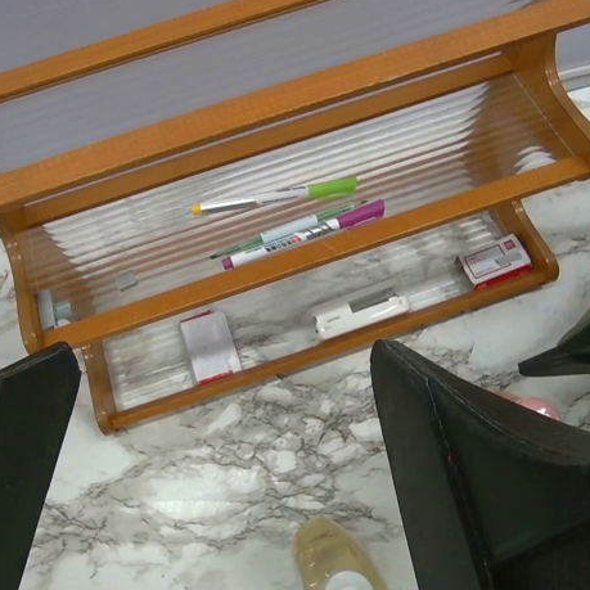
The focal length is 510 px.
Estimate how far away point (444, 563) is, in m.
0.097
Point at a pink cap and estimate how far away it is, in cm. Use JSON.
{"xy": [375, 210], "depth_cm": 41.3}
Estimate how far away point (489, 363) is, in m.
0.515
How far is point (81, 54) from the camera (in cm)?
33.4
